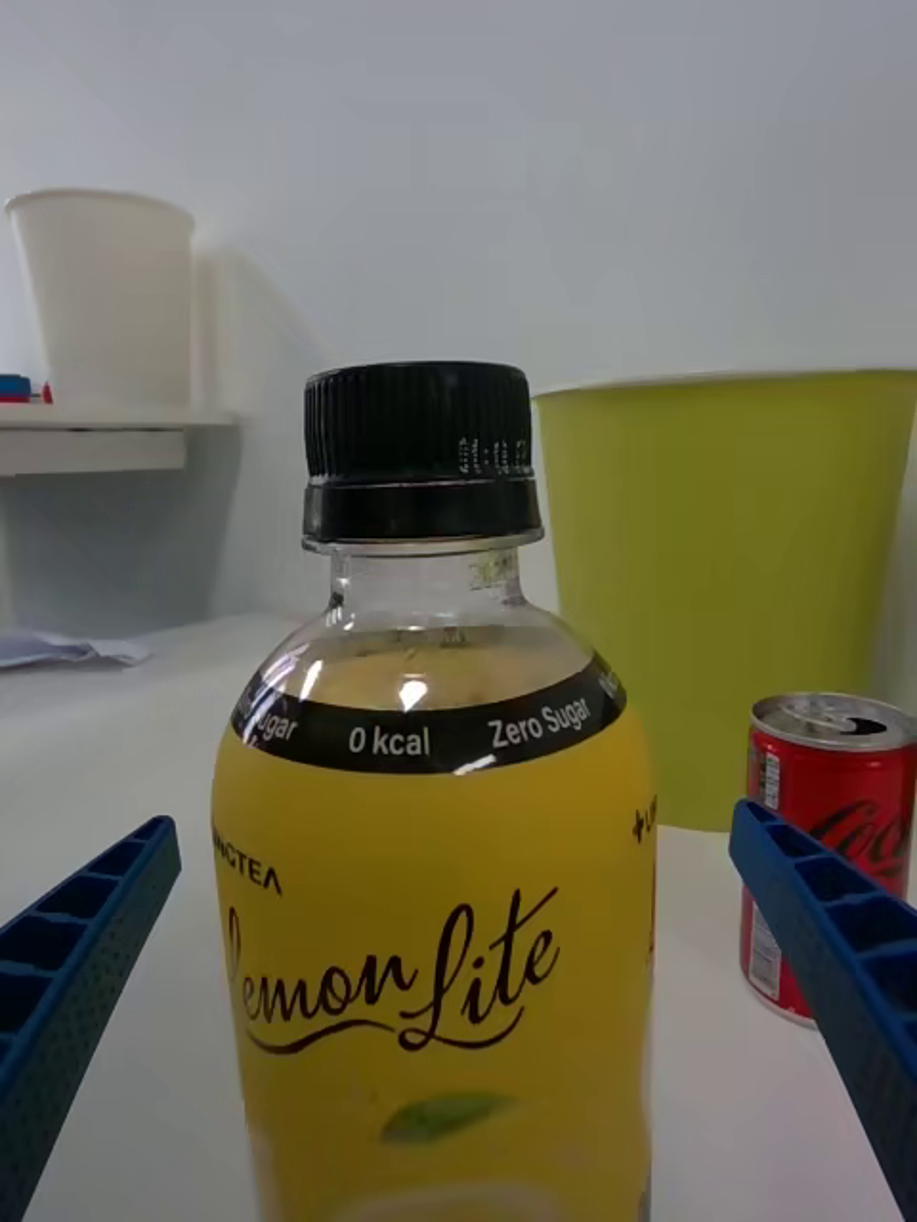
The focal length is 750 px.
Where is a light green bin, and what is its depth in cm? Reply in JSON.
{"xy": [707, 548], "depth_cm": 35.4}
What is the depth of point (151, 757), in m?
0.528
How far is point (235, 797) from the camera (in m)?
0.092
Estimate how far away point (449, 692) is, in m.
0.089
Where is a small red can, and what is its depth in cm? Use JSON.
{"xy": [854, 778], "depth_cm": 23.3}
